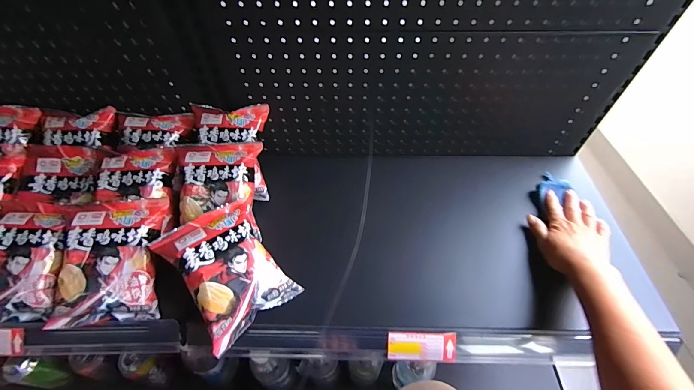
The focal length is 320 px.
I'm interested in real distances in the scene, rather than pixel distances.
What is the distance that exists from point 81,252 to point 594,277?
67.6cm

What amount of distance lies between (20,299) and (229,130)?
0.37 m

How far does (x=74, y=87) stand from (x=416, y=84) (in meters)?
0.58

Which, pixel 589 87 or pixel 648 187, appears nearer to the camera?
pixel 589 87

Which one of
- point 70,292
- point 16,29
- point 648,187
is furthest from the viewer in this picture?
point 648,187

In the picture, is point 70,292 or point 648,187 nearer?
point 70,292

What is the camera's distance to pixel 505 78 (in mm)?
525

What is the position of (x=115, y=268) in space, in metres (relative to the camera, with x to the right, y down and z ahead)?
(-0.316, 0.100, 0.440)

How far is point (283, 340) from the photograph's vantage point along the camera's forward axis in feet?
1.75

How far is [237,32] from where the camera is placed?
0.48m

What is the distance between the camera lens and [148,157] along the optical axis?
531mm

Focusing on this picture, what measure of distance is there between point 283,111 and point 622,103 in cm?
138.0

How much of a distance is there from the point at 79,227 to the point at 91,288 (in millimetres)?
85

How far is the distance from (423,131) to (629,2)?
0.33m

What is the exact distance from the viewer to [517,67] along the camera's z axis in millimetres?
512

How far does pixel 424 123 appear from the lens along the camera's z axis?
0.60 metres

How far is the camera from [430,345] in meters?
0.45

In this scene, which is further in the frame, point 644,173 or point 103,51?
point 644,173

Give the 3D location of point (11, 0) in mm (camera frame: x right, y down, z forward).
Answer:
(-465, -271, 449)

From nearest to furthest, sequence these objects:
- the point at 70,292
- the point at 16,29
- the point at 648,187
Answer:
the point at 70,292 < the point at 16,29 < the point at 648,187

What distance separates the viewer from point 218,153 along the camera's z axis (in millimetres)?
523

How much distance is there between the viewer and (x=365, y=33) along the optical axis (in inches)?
18.66

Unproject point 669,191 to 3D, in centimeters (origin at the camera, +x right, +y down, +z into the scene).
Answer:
(110.5, -1.3, 110.8)
